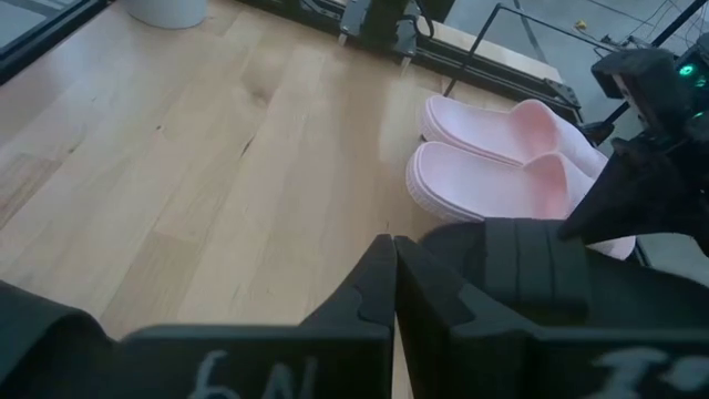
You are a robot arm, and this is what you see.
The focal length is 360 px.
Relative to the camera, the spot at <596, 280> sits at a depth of 274 mm.
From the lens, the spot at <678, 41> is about 3136 mm away.
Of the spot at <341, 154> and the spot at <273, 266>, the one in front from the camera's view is the spot at <273, 266>.
